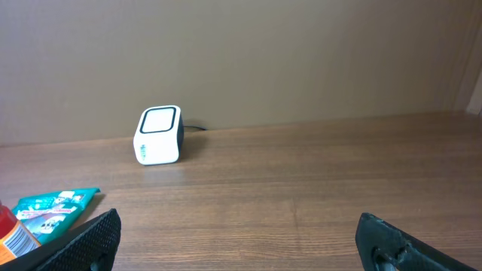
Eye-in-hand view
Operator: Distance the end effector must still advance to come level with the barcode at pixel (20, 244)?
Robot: 7.9 centimeters
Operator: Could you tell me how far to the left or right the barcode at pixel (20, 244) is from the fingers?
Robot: left by 19.0 centimeters
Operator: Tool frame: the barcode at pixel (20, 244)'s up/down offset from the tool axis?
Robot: down by 10.3 centimeters
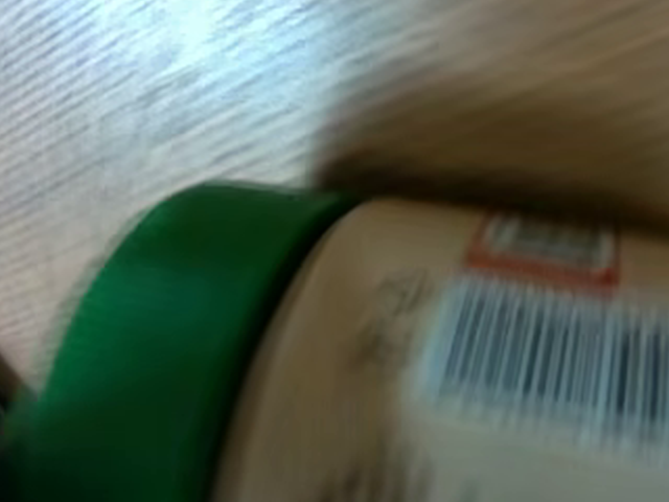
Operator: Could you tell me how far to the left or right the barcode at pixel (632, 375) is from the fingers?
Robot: right by 2.0 centimeters
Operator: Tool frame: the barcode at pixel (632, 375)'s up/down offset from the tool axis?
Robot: up by 2.6 centimeters
